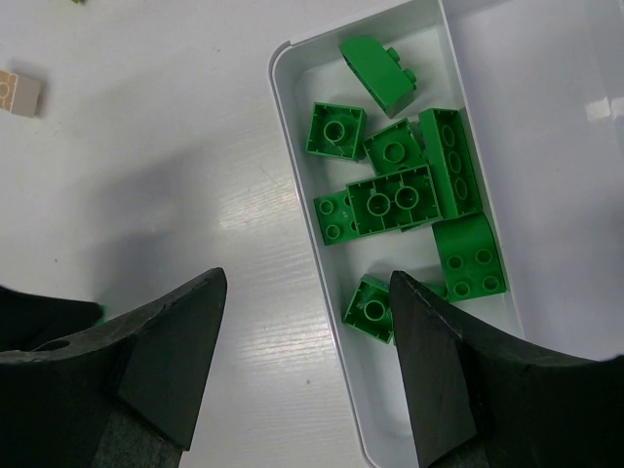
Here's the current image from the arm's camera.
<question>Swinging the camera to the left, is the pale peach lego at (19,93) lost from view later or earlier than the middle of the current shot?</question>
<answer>later</answer>
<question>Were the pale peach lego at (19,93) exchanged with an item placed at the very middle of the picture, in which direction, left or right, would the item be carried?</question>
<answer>left</answer>
